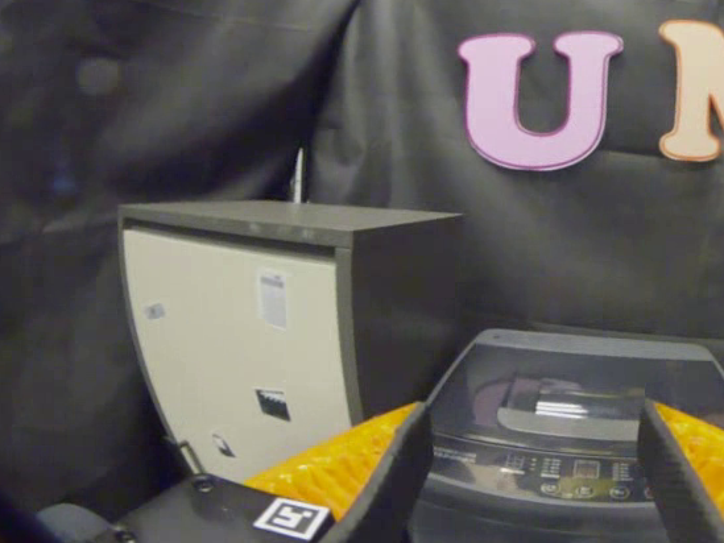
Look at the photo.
Q1. The spot at pixel (284, 94) or the pale cabinet at (236, 349): which one is nearer the camera?
A1. the pale cabinet at (236, 349)

Q2. Less than 44 cm between the lens and the spot at pixel (404, 189)? Return a boolean.
A2. false

Q3. depth from camera for the spot at pixel (595, 285)
A3. 68.9 cm

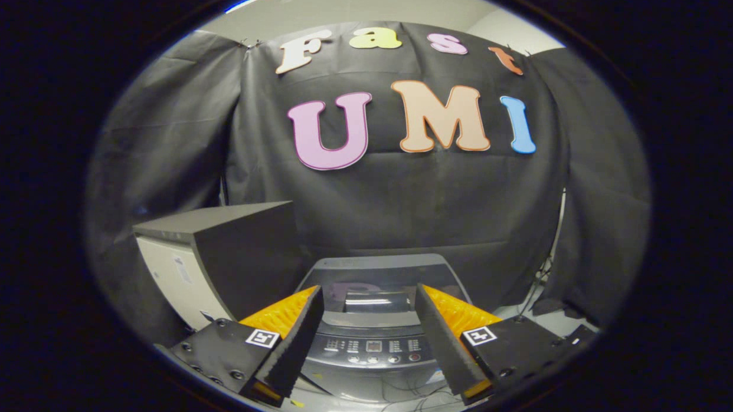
Q4. The spot at pixel (338, 81) or the pale cabinet at (227, 252): which one is nearer the camera?
A4. the pale cabinet at (227, 252)

Q5. Less than 20 cm between the lens and the dark glossy lid at (378, 282)? Return a boolean.
A5. false

Q6. depth from camera for the spot at pixel (440, 347)
A6. 6.7 cm

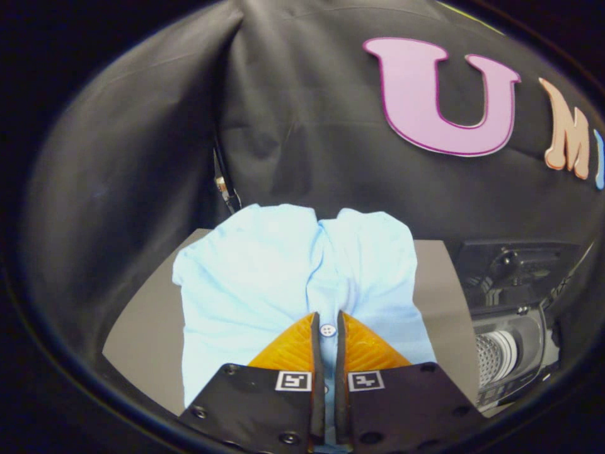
Q7. The spot at pixel (271, 95) or the spot at pixel (201, 176): which one is nearer the camera?
A7. the spot at pixel (271, 95)

Q8. Less than 15 cm between the lens and the spot at pixel (218, 113)? Return a boolean.
A8. false

Q9. depth from camera for the spot at pixel (488, 162)
A9. 26.6 cm

